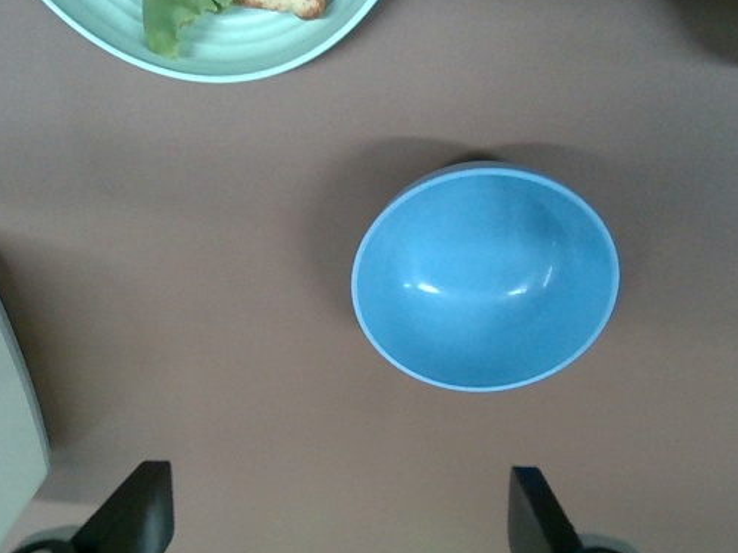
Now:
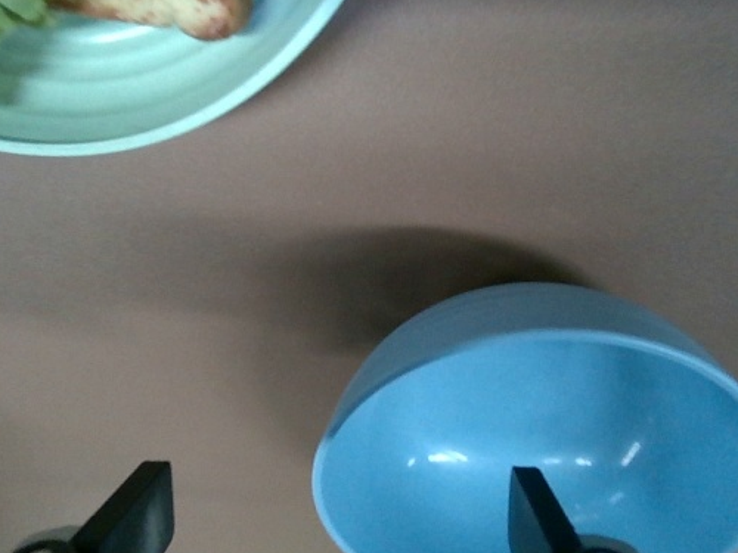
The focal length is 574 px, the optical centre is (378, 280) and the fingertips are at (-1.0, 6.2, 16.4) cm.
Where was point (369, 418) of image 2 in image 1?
[385, 241]
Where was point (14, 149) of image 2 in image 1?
[187, 78]
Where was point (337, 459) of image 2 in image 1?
[366, 270]
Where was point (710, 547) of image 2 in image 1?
[582, 339]
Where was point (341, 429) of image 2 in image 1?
[368, 245]
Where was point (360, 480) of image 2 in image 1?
[379, 288]
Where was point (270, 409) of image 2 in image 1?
[317, 270]
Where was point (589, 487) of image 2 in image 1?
[522, 307]
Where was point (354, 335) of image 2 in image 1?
[375, 209]
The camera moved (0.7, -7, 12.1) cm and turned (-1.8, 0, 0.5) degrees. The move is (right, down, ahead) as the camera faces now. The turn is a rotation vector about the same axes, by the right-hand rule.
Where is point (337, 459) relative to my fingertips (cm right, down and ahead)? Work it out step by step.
In image 1: (366, 270)
Lens distortion: small
Without the rotation = (366, 270) rotated by (1.8, 0, -0.5) degrees = (366, 252)
Parallax in y = 252 - 459 = -207 px
Pixels from centre = 252 - 280 = -28 px
Depth = (focal length · move down - pixels from centre · move ahead) / parallax = (574 · (-7) - (-28) · 12.1) / (-207) = (-4018 - (-338.8)) / (-207) = -3679.2 / (-207) = 17.8 cm
Right of the camera = (x - centre x) · depth / focal length = (337 - 378) · 17.8 / 574 = -1.3 cm
Down from the camera = (y - centre y) · depth / focal length = (459 - 280) · 17.8 / 574 = 5.6 cm
From the fingertips = (right, down, depth) - fingertips = (-1.3, 5.6, 17.8) - (-1.0, 6.2, 16.4) = (-0.3, -0.6, 1.4) cm
Between the fingers? maybe
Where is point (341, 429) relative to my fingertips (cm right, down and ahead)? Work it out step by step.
In image 1: (368, 245)
Lens distortion: small
Without the rotation = (368, 245) rotated by (1.8, 0, -0.5) degrees = (368, 227)
Parallax in y = 227 - 429 = -202 px
Pixels from centre = 227 - 280 = -53 px
Depth = (focal length · move down - pixels from centre · move ahead) / parallax = (574 · (-7) - (-53) · 12.1) / (-202) = (-4018 - (-641.3)) / (-202) = -3376.7 / (-202) = 16.7 cm
Right of the camera = (x - centre x) · depth / focal length = (341 - 378) · 16.7 / 574 = -1.1 cm
Down from the camera = (y - centre y) · depth / focal length = (429 - 280) · 16.7 / 574 = 4.3 cm
From the fingertips = (right, down, depth) - fingertips = (-1.1, 4.3, 16.7) - (-1.0, 6.2, 16.4) = (-0.1, -1.9, 0.3) cm
Between the fingers? no
